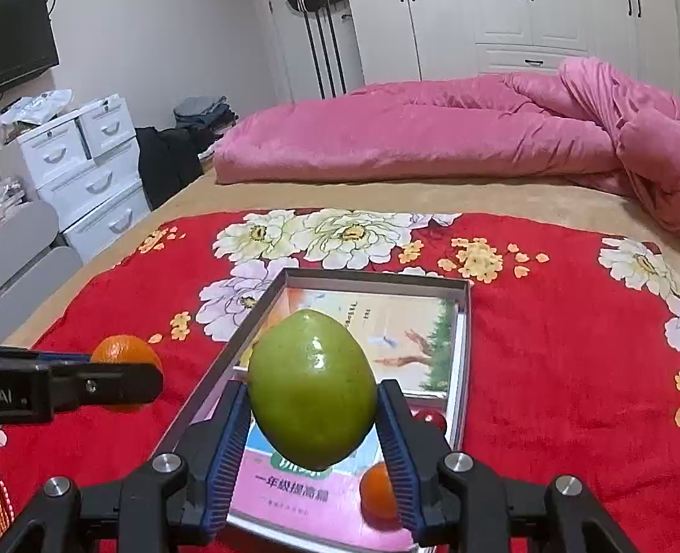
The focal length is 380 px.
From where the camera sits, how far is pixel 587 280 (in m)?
0.38

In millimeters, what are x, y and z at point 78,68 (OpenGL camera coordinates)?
(-1310, 1091, -1382)

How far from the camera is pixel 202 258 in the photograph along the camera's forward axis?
55.5cm

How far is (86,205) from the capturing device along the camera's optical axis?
1245 millimetres

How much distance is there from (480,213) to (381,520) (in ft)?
1.45

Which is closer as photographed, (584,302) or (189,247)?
(584,302)

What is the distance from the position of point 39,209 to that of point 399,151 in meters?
1.17

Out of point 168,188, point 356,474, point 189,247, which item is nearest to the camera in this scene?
point 356,474

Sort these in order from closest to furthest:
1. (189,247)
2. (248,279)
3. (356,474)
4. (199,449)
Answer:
1. (199,449)
2. (356,474)
3. (248,279)
4. (189,247)

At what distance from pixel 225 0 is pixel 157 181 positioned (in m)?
1.99

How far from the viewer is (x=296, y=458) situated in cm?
10.0

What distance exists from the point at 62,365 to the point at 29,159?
4.620ft

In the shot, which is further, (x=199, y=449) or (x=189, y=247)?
(x=189, y=247)

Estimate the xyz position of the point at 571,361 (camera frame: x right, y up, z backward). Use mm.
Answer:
(220, -77, -304)

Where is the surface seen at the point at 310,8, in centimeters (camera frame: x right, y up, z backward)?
(-20.8, 230.7, -267.1)

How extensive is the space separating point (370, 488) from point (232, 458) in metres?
0.17

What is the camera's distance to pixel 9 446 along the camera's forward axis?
0.890ft

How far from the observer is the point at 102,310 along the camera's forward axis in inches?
18.55

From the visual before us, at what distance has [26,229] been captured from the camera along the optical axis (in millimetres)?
943

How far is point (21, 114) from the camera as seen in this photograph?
950 mm

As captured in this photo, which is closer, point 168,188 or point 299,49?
point 168,188

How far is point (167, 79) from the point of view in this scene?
2012 mm

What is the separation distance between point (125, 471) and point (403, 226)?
18.49 inches
